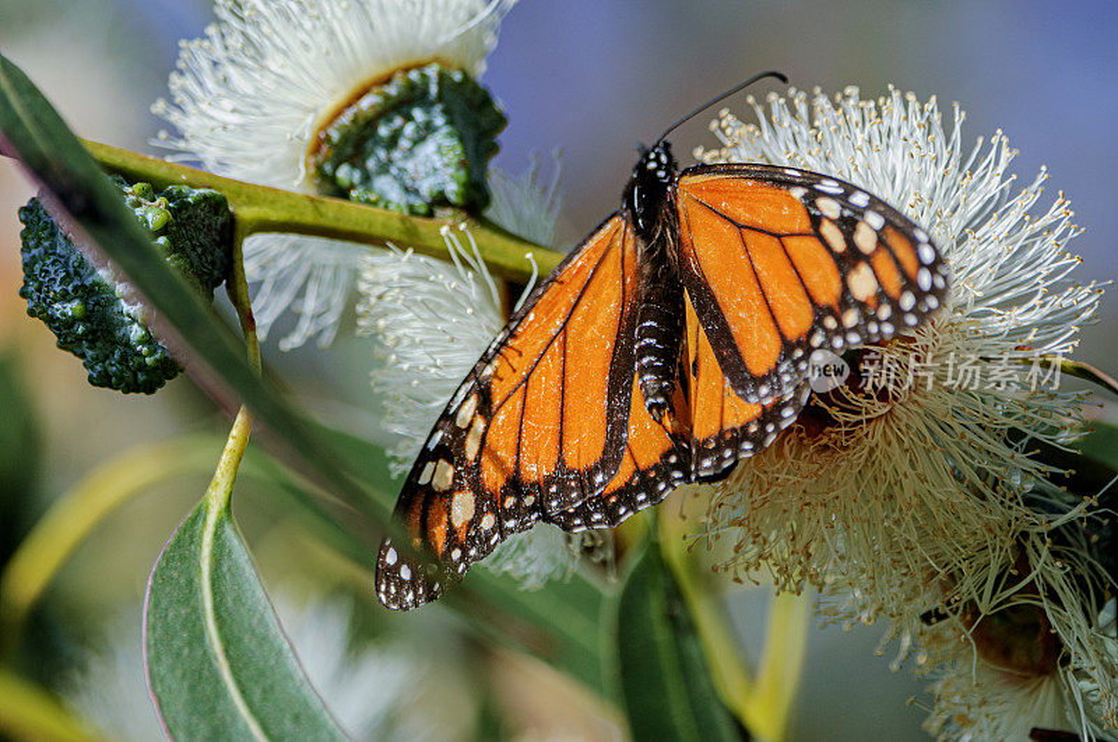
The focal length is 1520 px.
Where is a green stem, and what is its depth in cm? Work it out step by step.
Pixel: (330, 215)
Edge pixels: (87, 148), (556, 262)
Apparent span = sqrt((556 - 87)^2 + (262 - 148)^2) = 483 px
True span ≈ 5.4 cm
Depth = focal length * true span / apparent span = 1520 * 5.4 / 483 = 17.0 cm
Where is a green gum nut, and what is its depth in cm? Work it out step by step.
Pixel: (104, 301)
Edge pixels: (56, 337), (224, 197)
Apparent span = sqrt((224 - 56)^2 + (337 - 197)^2) = 219 px
True span ≈ 2.2 cm
Depth = focal length * true span / apparent span = 1520 * 2.2 / 219 = 15.3 cm
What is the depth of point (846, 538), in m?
0.175
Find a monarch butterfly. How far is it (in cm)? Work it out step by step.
Pixel: (657, 354)
Edge pixels: (376, 568), (875, 199)
Apparent span = sqrt((875 - 376)^2 + (568 - 199)^2) = 621 px
True span ≈ 6.8 cm
Depth = focal length * true span / apparent span = 1520 * 6.8 / 621 = 16.6 cm
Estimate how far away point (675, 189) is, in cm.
17.3
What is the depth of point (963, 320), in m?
0.174
